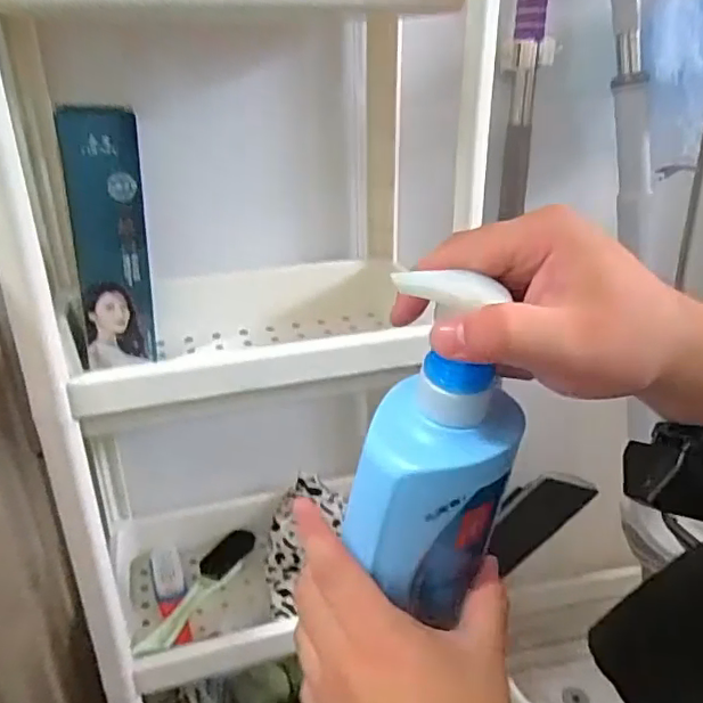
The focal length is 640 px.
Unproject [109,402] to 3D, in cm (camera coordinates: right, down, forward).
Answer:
(-17.9, 3.8, 47.2)

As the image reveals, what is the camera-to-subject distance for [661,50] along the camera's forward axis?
2.164 ft

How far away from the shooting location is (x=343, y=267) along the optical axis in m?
0.72

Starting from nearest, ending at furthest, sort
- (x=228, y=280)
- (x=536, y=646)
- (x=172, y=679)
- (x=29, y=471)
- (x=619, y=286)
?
(x=619, y=286) → (x=29, y=471) → (x=172, y=679) → (x=228, y=280) → (x=536, y=646)

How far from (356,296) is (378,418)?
42.6cm

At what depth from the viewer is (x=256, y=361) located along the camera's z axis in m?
0.50

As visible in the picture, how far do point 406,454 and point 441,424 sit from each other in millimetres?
22

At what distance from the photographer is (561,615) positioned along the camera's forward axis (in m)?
1.02

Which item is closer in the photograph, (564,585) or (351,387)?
(351,387)

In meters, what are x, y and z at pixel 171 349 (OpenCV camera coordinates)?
(-0.189, -0.002, 0.667)

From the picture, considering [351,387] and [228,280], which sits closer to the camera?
[351,387]

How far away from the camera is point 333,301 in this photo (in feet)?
2.38

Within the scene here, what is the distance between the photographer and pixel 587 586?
3.373 feet

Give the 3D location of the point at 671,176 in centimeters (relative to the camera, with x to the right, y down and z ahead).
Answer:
(36.3, -19.9, 72.0)

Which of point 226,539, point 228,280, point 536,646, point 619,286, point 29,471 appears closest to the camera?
point 619,286

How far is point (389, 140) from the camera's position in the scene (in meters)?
0.72

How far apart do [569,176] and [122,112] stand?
0.51 meters

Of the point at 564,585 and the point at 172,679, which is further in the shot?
the point at 564,585

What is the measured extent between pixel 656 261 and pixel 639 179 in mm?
116

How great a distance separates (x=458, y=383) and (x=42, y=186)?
491 millimetres

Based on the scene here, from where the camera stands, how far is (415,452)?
28.9 cm

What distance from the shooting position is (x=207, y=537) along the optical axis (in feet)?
2.63

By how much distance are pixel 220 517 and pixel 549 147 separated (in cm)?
60.4
